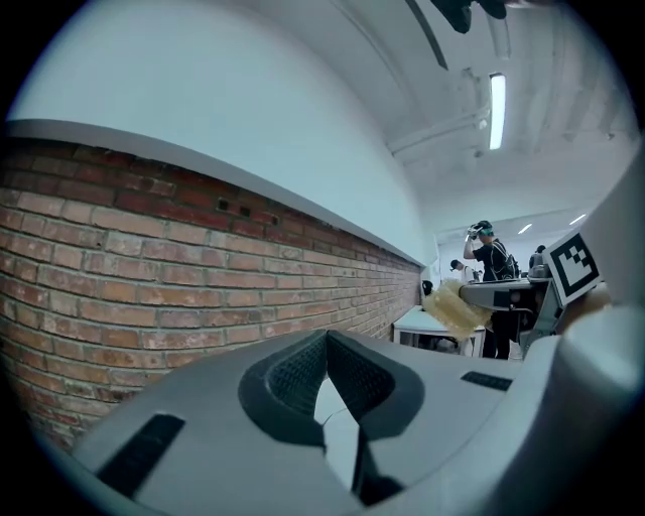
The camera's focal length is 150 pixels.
What's the distance from my viewpoint to the spot at (284, 196) in centimeters?

48.5

Which is closest to the camera between the sponge at (454, 307) and the spot at (361, 395)?

spot at (361, 395)

Is the distance from the camera to the spot at (258, 142) greater than the distance to the spot at (270, 281)? Yes or no?

no

What distance is the spot at (307, 344) from the camera at in centimeters?

8.6

Camera-to-spot at (312, 155) range in centimeters?

55.2

